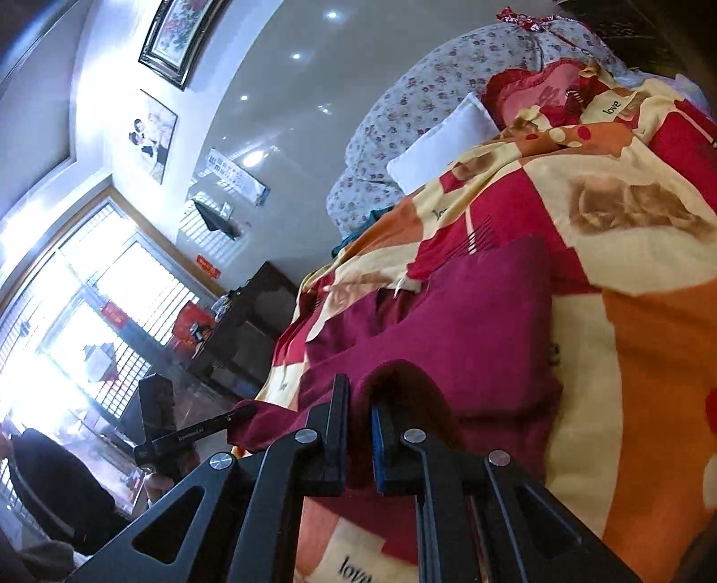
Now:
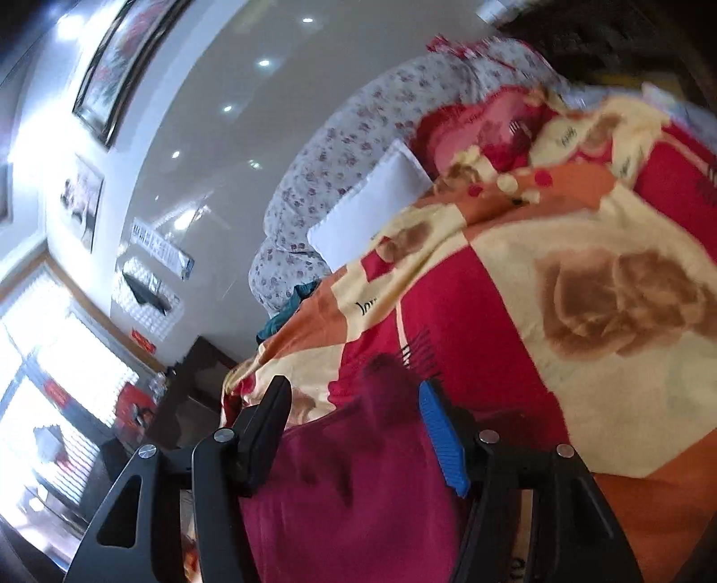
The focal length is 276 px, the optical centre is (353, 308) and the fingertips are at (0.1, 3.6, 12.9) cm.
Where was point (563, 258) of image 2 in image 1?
[588, 181]
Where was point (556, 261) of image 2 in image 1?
[583, 182]
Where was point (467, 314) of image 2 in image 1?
[517, 207]
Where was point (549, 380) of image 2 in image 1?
[570, 244]
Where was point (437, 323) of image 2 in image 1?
[496, 213]
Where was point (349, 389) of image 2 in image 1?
[425, 267]
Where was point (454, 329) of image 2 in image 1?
[508, 217]
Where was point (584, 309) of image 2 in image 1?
[598, 210]
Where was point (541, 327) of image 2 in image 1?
[567, 217]
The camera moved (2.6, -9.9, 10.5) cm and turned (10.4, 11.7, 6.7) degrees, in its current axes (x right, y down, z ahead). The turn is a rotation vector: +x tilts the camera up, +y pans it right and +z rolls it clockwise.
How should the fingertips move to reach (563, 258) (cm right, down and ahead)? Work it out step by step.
In image 1: (588, 181)
Lens distortion: too large to triangulate
Depth: about 20.8 cm
Right of the camera: about 20.6 cm
Down from the camera: about -4.9 cm
Offset = (right, down, depth) - fingertips = (20.6, -4.9, 20.8) - (0.1, 3.6, 12.9) = (20.5, -8.5, 7.9) cm
Between the fingers? no
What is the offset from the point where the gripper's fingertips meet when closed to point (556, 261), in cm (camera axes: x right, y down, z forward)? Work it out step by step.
In image 1: (583, 182)
Lens distortion: too large to triangulate
Depth: about 21.2 cm
Right of the camera: about 19.8 cm
Down from the camera: about -4.6 cm
Offset = (right, down, depth) - fingertips = (19.8, -4.6, 21.2) - (0.1, 3.6, 12.9) = (19.7, -8.2, 8.3) cm
Between the fingers? no
